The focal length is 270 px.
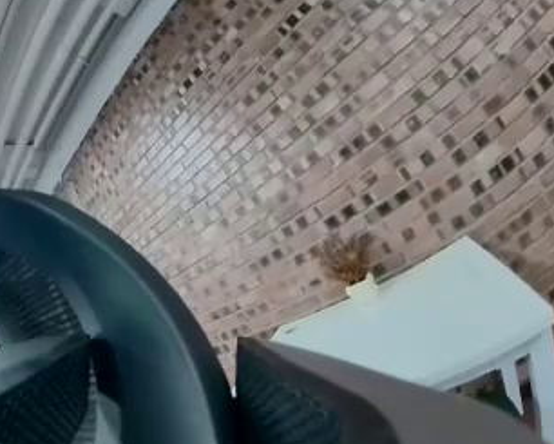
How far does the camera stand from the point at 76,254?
0.076 meters

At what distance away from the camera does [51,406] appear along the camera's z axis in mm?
50

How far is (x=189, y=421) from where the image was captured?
73 millimetres

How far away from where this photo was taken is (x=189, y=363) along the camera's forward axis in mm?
75

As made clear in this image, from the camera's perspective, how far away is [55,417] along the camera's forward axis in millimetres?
51

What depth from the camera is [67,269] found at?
2.97 inches

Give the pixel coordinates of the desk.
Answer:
(437,308)

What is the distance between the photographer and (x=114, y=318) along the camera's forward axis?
0.249ft

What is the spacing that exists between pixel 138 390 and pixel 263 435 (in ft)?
0.138

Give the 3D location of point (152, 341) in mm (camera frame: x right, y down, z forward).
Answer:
(-36, 38, 75)

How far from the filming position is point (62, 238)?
0.245ft

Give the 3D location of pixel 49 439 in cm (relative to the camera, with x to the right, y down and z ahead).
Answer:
(-5.6, 6.5, 4.7)
